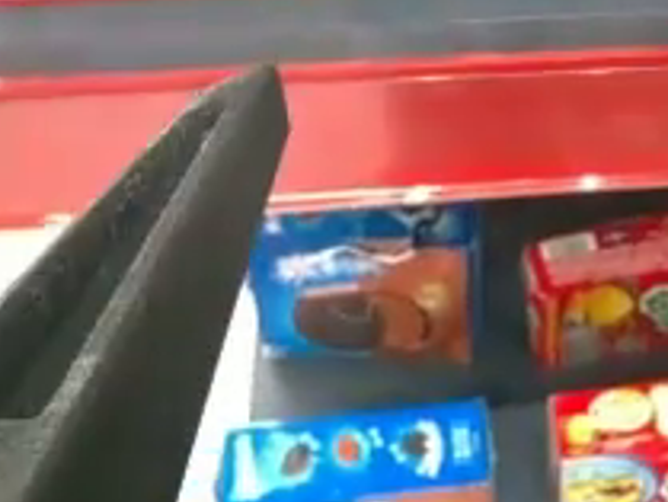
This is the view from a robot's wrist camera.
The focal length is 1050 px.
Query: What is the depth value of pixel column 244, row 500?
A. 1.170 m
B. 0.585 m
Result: B. 0.585 m
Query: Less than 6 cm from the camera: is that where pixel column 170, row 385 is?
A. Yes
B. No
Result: B. No
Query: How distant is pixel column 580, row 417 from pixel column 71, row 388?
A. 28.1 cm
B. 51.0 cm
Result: B. 51.0 cm
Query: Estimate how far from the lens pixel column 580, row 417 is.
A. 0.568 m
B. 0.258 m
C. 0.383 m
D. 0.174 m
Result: A. 0.568 m
